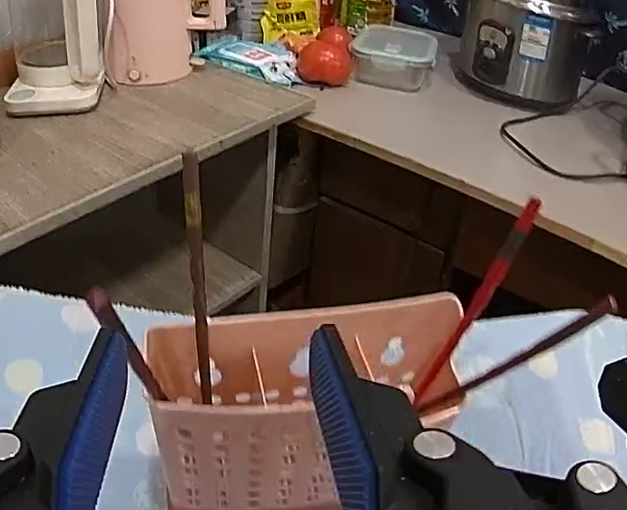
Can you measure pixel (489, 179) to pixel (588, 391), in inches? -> 13.4 in
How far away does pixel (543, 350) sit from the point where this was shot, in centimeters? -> 28.8 cm
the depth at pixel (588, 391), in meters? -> 0.456 m
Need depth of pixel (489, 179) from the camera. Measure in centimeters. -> 71.5 cm
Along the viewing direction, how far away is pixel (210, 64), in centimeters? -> 90.0 cm
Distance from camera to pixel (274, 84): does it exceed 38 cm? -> yep
